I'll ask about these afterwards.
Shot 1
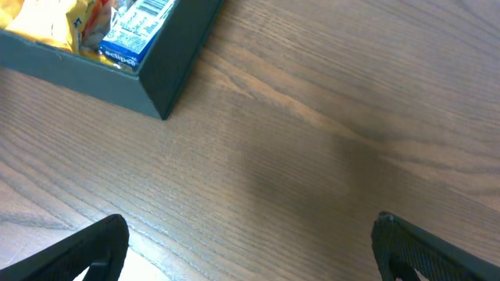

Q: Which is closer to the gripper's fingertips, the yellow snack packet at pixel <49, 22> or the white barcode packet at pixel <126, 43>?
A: the white barcode packet
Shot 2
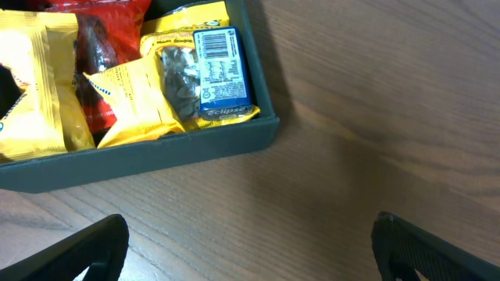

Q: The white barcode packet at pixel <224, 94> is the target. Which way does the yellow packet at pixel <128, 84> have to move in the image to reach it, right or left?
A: right
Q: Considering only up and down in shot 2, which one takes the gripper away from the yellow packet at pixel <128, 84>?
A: down
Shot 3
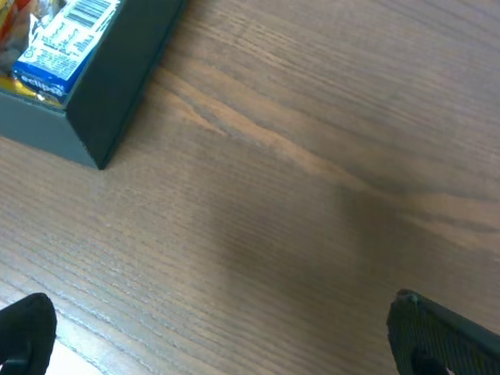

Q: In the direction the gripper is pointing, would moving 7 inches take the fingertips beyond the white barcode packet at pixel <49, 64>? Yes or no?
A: yes
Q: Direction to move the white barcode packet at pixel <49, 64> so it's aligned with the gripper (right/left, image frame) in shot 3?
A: right
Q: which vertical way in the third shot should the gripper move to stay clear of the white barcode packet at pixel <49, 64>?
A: down
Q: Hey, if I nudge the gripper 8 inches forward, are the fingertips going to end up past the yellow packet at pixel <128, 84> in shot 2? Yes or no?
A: yes
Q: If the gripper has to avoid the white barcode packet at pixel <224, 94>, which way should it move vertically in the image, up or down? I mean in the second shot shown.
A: down
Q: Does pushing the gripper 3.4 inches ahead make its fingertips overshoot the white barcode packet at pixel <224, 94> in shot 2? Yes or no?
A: no
